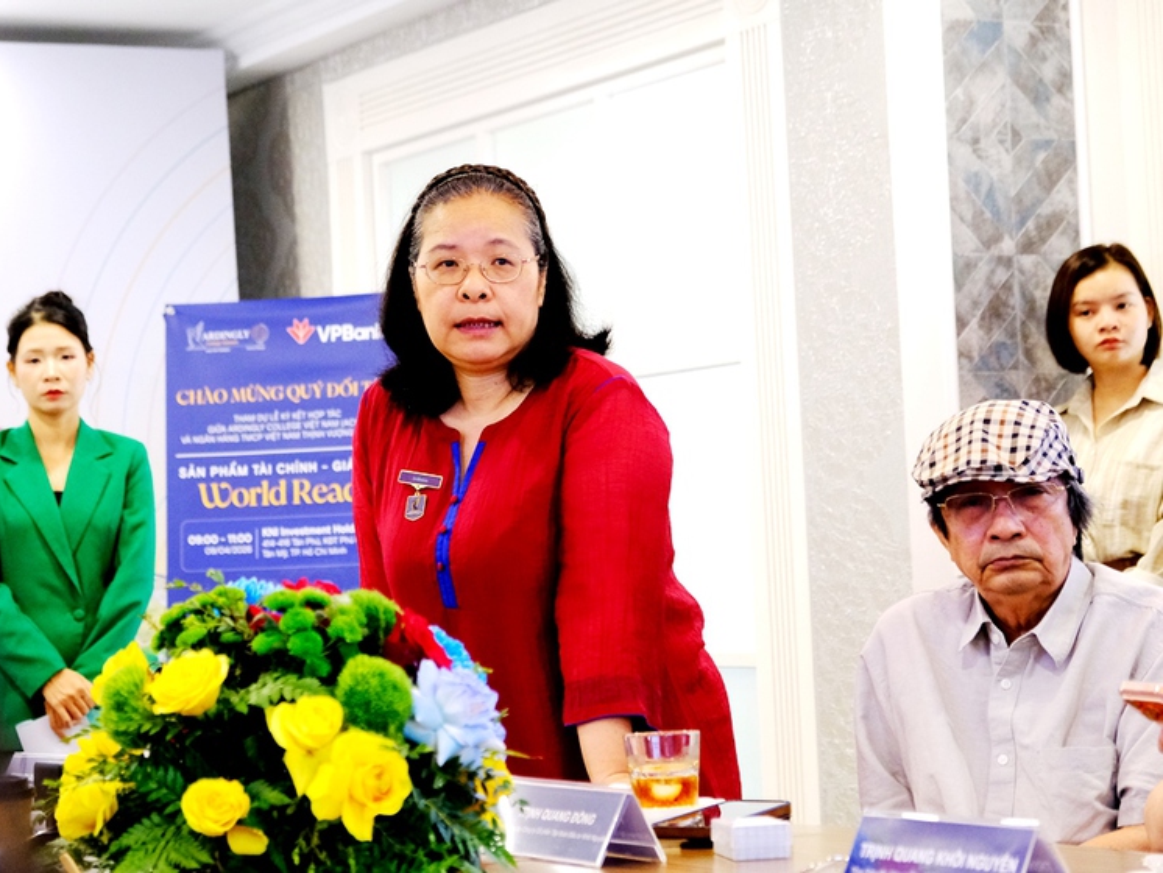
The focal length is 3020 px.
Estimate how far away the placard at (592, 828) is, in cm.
317.3
